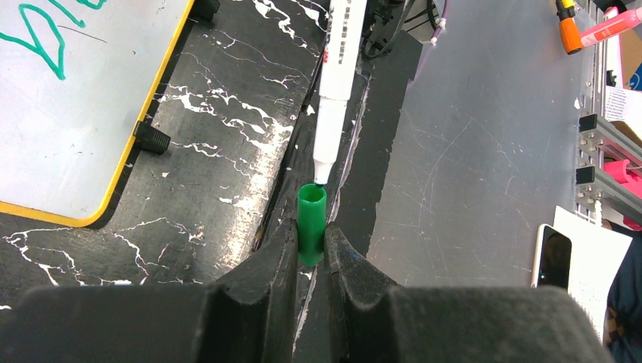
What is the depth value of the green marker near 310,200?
13.0 cm
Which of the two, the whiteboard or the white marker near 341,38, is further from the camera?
the whiteboard
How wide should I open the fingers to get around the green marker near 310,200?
1.1 cm
